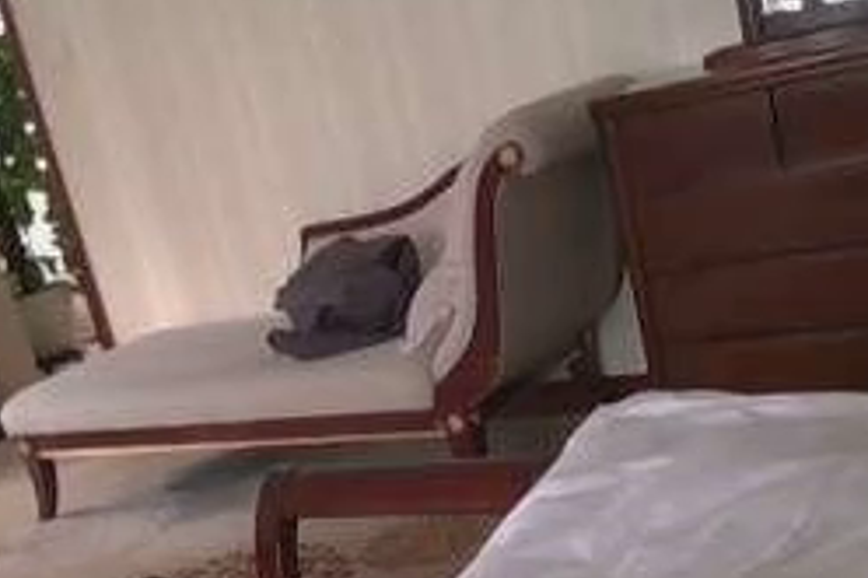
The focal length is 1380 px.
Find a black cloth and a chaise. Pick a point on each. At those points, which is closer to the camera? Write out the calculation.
Black cloth: at (348, 292), depth ≈ 350.6 cm
Chaise: at (512, 229), depth ≈ 302.3 cm
Comparison: 302.3 < 350.6
Closer: chaise
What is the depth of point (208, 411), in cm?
362.3
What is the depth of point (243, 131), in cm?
414.8
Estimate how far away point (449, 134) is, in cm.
379.7
